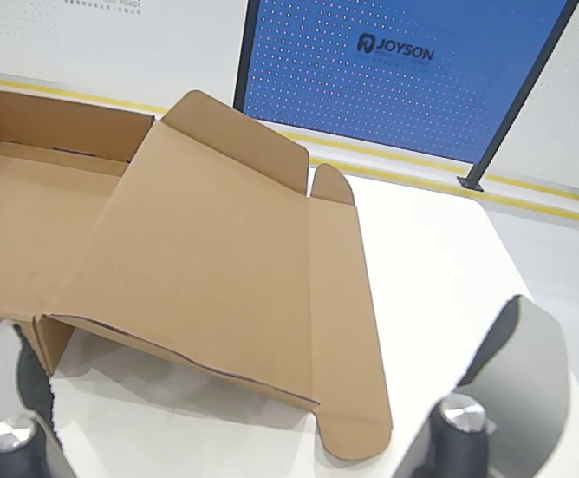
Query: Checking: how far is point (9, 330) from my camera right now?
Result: 95 millimeters
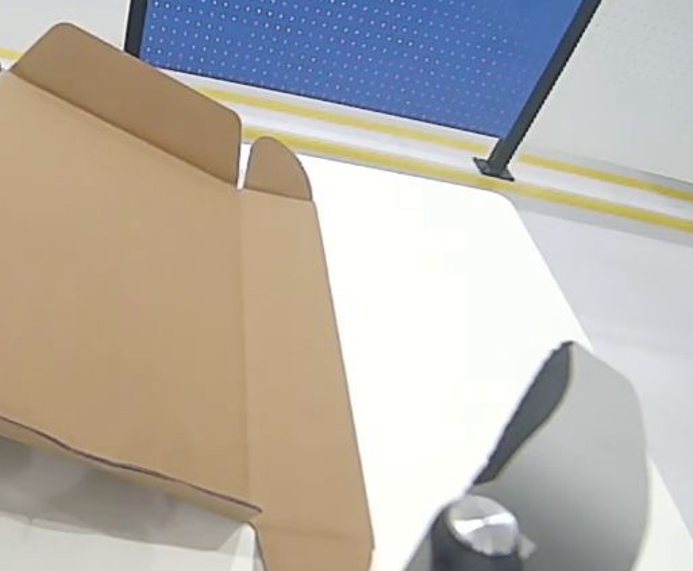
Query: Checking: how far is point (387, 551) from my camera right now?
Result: 334 millimeters
